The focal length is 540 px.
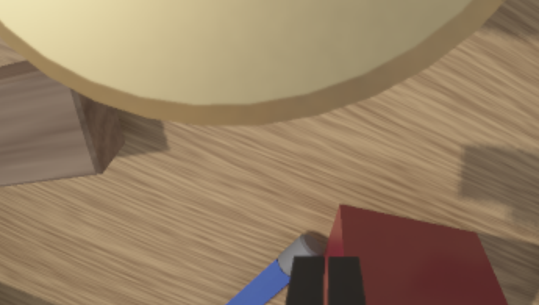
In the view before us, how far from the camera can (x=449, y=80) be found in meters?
0.16

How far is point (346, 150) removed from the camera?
175 millimetres

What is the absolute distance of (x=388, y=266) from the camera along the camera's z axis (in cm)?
15.6

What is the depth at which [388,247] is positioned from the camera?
0.17 meters

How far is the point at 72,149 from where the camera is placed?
0.15 m

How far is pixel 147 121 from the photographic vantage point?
0.18m
